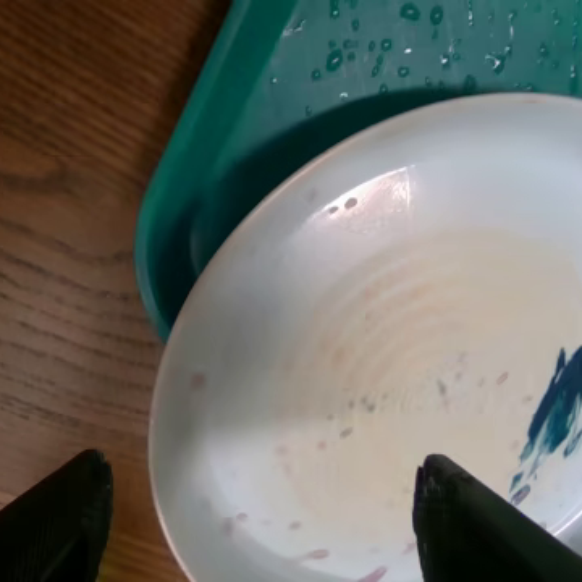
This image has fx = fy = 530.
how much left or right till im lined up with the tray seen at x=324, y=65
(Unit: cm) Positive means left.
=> -1.6
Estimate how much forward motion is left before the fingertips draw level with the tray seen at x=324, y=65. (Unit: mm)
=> 78
